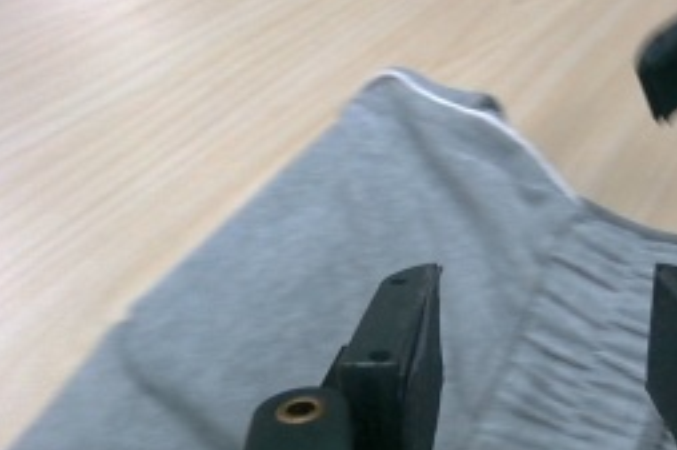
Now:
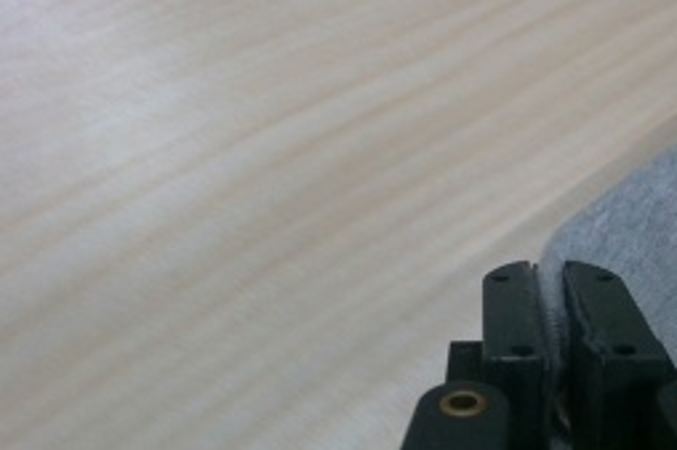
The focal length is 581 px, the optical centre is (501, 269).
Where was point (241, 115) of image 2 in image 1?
out of view
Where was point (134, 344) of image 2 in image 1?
out of view
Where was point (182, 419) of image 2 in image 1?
out of view
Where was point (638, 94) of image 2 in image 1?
[41, 220]
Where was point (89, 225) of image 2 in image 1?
out of view
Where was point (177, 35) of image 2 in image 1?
out of view
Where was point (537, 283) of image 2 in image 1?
on the gripper
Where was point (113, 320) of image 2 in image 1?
out of view
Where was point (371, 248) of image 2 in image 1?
out of view
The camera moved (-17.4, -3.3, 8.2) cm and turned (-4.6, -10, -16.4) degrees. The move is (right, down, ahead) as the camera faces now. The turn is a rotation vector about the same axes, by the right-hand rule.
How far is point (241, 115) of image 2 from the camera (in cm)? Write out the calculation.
Same point in image 1: out of view, so can't triangulate
Depth by eye ≈ 15.6 cm
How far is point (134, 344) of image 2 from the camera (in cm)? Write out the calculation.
Same point in image 1: out of view, so can't triangulate
Depth by eye ≈ 12.2 cm
